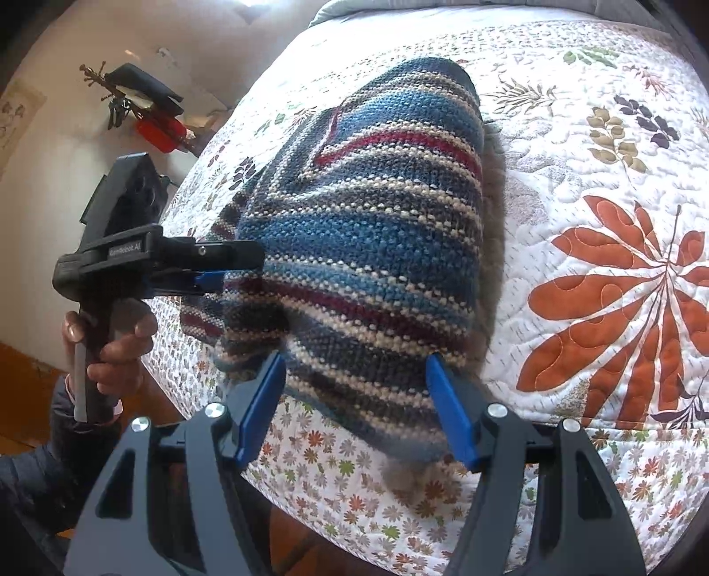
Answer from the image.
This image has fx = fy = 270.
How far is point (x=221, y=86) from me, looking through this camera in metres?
I'd estimate 1.799 meters.
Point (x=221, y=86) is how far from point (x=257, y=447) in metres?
About 2.933 meters apart.
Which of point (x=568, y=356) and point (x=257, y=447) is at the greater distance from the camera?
Point (x=568, y=356) is deeper.
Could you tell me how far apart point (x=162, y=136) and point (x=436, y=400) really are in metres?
~2.460 meters
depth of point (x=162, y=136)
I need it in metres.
1.488 meters from the camera.
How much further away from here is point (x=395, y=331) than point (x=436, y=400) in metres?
Just about 0.021 meters.
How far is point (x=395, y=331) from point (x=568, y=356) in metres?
About 0.107 meters, straight-line.
